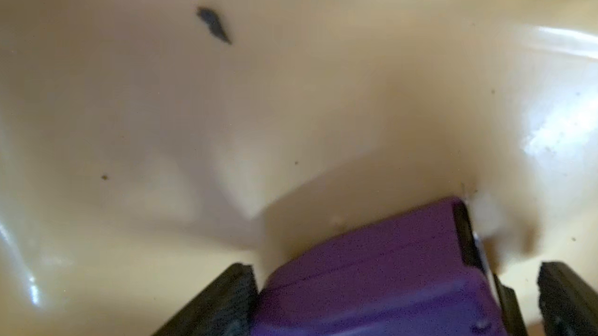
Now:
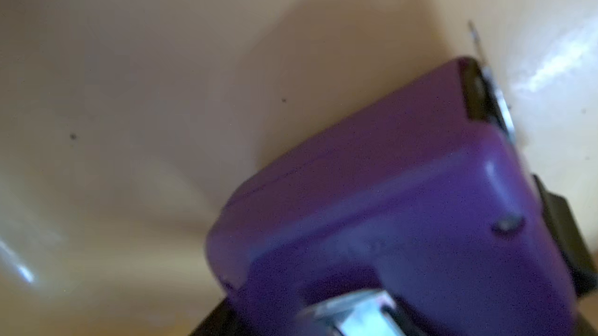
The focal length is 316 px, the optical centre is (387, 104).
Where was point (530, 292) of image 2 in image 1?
moved
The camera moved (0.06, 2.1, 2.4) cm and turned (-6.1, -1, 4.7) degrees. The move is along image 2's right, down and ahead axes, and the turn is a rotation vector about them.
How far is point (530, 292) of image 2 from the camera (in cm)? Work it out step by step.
Same point in image 1: it moved, so can't triangulate
Depth: about 5.4 cm
